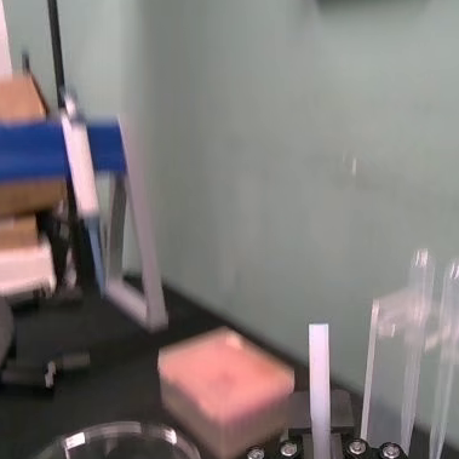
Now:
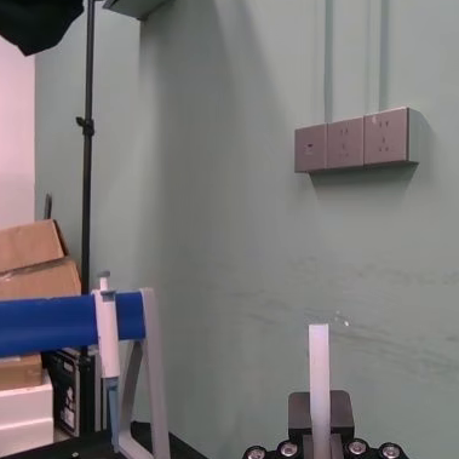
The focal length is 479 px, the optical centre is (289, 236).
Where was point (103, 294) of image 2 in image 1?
[71, 120]
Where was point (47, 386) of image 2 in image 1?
[45, 249]
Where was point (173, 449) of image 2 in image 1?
[168, 300]
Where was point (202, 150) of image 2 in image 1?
out of view
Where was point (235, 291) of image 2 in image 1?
[231, 140]
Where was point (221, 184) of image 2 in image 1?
[210, 16]
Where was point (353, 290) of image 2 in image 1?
[362, 126]
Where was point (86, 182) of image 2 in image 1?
[53, 13]
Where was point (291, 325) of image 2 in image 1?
[293, 172]
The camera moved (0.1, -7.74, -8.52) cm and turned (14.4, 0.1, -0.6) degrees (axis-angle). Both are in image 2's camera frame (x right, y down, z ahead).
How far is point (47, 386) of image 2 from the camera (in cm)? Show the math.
Same point in image 1: (45, 249)
Lens distortion: small
Corrected for the turn = (45, 249) rotated by (-14.4, -0.1, 0.6) degrees = (34, 370)
Shift in y = 370 - 386 = -16 px
Pixels from centre = 370 - 236 = 134 px
Depth = (focal length * move down - pixels from centre * move ahead) / shift = (479 * (-7.74) - 134 * (-8.52)) / (-16) = (-3707.46 - (-1141.68)) / (-16) = -2565.78 / (-16) = 160.4 cm
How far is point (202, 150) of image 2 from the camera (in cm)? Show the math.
Same point in image 1: out of view, so can't triangulate
Depth by eye ~ 125.6 cm
